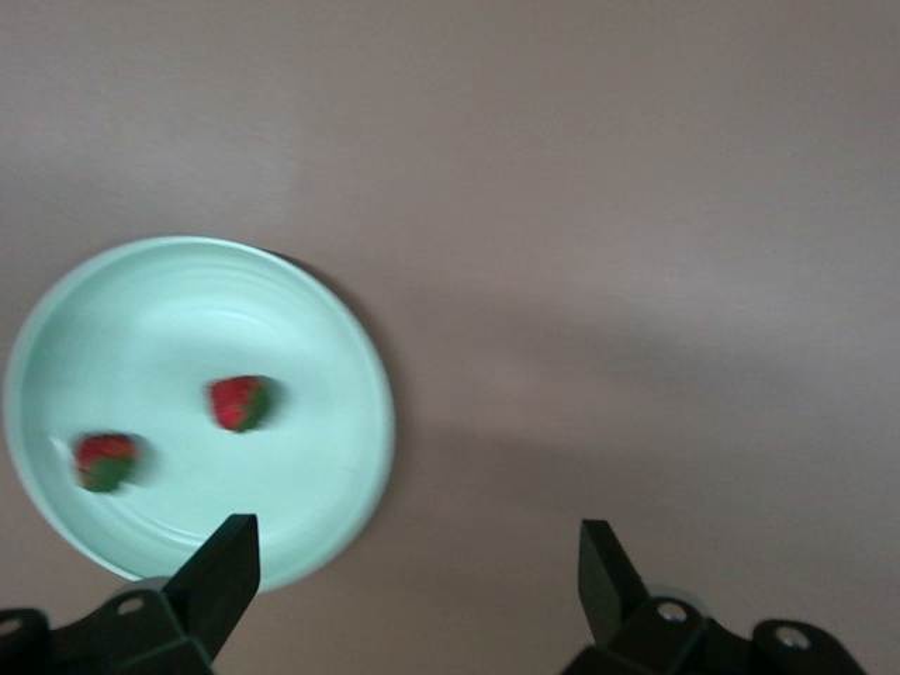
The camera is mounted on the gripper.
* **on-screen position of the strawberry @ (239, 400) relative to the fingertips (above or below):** above
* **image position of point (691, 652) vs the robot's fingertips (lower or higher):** lower
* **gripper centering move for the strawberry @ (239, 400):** left 4.1 inches, up 0.9 inches
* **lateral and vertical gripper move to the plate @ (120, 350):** left 6.9 inches, up 1.8 inches
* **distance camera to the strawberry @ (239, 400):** 11.3 inches
